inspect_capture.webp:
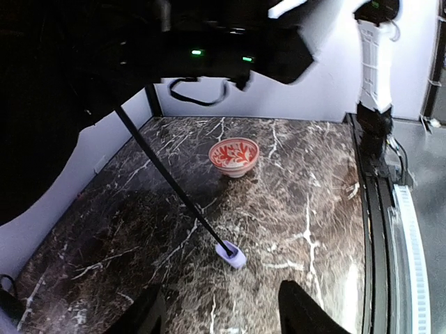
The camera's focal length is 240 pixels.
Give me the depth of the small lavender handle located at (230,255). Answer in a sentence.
The depth at the small lavender handle located at (230,255) is 377 millimeters.

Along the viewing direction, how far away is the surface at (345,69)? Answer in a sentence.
Looking through the camera, the surface at (345,69) is about 619 millimeters away.

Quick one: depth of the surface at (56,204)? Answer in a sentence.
Seen from the camera, the surface at (56,204) lies at a depth of 552 millimeters.

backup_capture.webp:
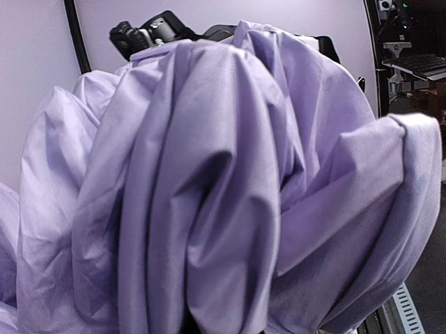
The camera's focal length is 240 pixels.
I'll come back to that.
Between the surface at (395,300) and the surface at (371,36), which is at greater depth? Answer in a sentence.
Depth comparison of the surface at (395,300) and the surface at (371,36): the farther is the surface at (371,36).

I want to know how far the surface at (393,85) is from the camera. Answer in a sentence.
Seen from the camera, the surface at (393,85) lies at a depth of 610 millimeters.

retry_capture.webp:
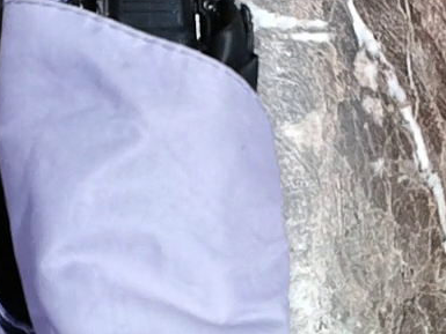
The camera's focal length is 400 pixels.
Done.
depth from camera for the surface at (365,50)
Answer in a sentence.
From where the picture was taken, the surface at (365,50) is about 135 millimeters away.

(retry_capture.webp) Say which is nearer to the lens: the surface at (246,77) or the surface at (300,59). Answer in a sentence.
The nearer to the camera, of the surface at (246,77) and the surface at (300,59), is the surface at (246,77).

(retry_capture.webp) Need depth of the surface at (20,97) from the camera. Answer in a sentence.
Looking through the camera, the surface at (20,97) is about 54 millimeters away.

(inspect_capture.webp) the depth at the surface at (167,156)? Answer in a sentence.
From the lens, the surface at (167,156) is about 673 millimeters away.

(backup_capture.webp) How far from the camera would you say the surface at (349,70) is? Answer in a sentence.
The distance between the lens and the surface at (349,70) is 646 millimeters.

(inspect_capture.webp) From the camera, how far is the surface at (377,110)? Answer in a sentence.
The z-distance from the camera to the surface at (377,110) is 412 millimeters.

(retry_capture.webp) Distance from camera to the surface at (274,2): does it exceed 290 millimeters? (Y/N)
N

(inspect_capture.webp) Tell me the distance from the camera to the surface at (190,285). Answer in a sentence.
The camera is separated from the surface at (190,285) by 369 millimeters.

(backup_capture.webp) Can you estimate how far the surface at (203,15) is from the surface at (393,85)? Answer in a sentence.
The 3D distance between the surface at (393,85) and the surface at (203,15) comes to 660 millimeters.

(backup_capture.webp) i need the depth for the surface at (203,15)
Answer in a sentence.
From where the picture was taken, the surface at (203,15) is about 649 millimeters away.

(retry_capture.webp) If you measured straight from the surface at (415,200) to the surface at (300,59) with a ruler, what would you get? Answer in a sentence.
A string stretched from the surface at (415,200) to the surface at (300,59) would measure 66 millimeters.

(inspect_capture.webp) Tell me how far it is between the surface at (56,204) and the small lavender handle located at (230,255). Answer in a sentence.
The actual distance between the surface at (56,204) and the small lavender handle located at (230,255) is close to 499 millimeters.

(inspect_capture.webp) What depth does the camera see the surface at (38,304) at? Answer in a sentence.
The camera is separated from the surface at (38,304) by 348 millimeters.

